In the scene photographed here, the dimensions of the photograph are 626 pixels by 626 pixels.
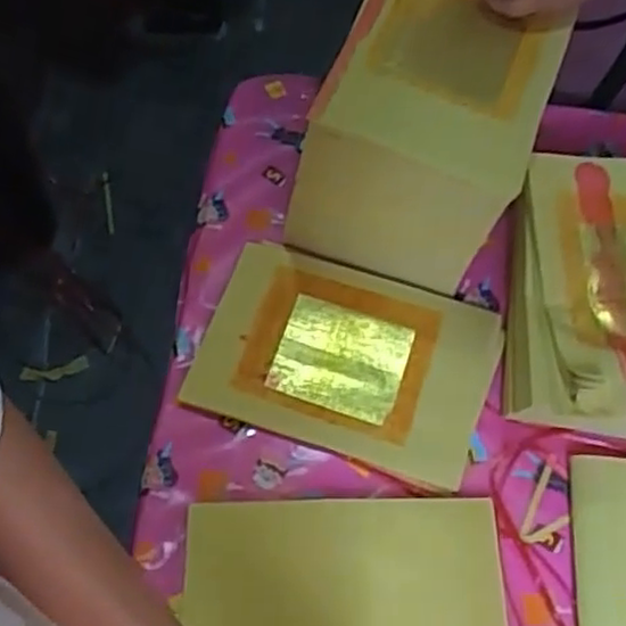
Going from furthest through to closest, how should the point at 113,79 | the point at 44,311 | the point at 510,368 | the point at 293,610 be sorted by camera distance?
the point at 113,79 → the point at 44,311 → the point at 510,368 → the point at 293,610

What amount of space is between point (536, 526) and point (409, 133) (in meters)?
0.31

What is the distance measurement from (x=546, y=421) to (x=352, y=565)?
0.20 m

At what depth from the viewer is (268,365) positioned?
66.8cm

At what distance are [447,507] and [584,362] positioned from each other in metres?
0.15

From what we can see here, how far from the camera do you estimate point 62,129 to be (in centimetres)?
178.2

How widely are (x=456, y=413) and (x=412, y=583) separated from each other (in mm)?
144

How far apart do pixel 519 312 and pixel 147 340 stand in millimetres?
975

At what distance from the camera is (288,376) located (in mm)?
664

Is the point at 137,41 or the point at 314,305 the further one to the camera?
the point at 137,41

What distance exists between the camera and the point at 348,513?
0.60 m

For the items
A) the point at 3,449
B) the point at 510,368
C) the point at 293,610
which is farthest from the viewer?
the point at 510,368

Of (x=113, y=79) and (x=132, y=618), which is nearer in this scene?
(x=132, y=618)

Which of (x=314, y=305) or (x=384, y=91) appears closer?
(x=384, y=91)

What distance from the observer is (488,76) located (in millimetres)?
617

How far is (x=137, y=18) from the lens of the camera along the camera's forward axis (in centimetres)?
174.5

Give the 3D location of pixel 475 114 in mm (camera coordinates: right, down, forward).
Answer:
(120, -148, 601)

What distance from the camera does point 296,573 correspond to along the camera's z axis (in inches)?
22.82

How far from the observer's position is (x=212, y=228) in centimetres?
72.7

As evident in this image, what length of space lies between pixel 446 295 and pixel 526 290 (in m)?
0.08

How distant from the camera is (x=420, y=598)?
57.2 cm

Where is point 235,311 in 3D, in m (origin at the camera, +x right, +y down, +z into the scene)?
(-0.067, -0.002, 0.693)

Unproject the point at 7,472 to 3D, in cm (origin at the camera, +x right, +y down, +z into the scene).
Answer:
(-13.7, 7.1, 36.2)
